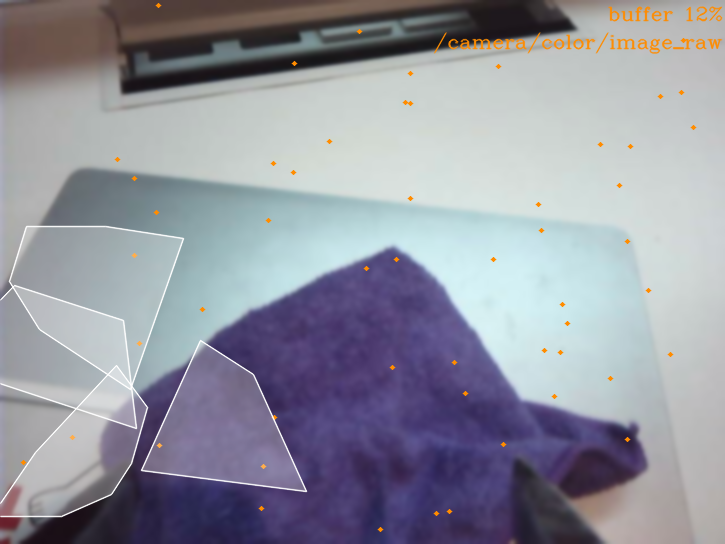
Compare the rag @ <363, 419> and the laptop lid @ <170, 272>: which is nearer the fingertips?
the rag
